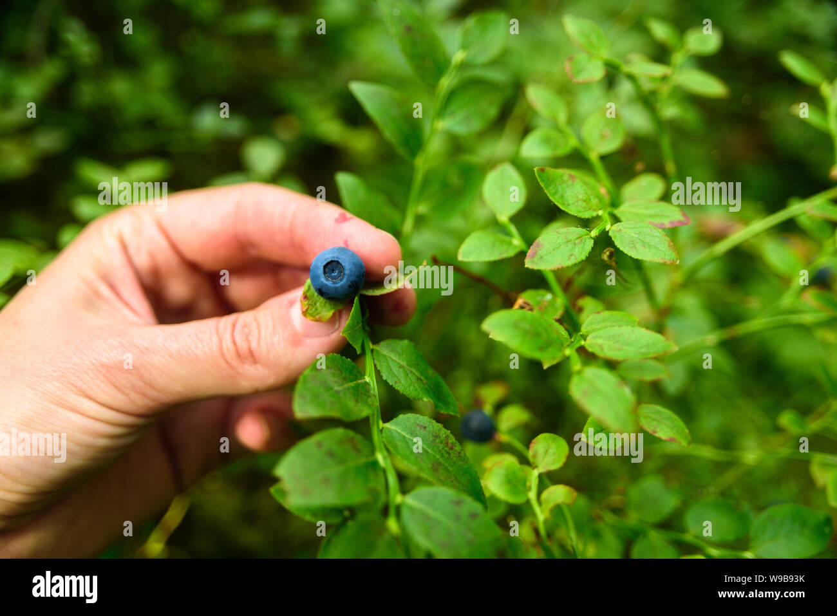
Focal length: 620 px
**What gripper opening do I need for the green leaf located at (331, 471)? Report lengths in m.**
about 0.017 m

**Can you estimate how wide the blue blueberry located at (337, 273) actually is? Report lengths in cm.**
about 1.2 cm

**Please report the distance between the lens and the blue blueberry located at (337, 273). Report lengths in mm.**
about 135 mm

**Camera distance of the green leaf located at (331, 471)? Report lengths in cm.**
about 10.3 cm

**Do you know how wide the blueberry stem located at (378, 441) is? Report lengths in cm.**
about 0.2 cm

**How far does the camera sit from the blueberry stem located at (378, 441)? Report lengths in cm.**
about 11.8 cm

